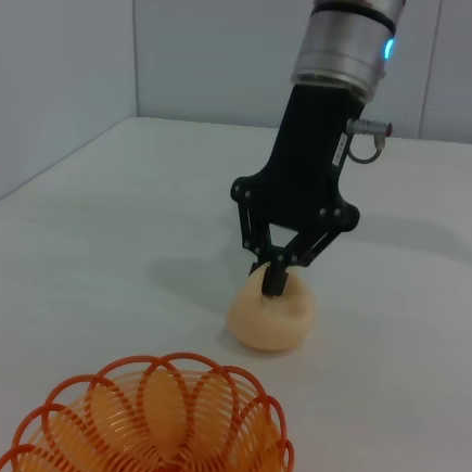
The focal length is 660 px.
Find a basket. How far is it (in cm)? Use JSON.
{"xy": [174, 436], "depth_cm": 37.3}
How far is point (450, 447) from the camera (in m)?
0.375
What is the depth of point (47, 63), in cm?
71.3
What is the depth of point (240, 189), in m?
0.448
